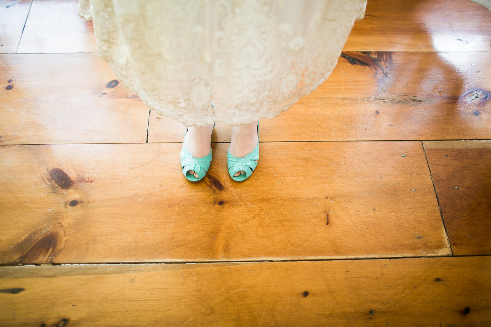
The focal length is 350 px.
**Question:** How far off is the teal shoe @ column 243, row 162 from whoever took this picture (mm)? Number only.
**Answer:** 895

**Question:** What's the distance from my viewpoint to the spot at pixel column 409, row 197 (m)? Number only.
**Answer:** 0.911

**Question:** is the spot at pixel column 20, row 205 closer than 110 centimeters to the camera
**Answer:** Yes.

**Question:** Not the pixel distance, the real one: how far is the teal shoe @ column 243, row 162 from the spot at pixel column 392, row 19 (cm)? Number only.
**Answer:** 78.1

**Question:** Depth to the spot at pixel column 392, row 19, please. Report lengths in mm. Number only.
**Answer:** 1207

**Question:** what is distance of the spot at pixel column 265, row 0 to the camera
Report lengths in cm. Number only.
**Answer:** 49.8

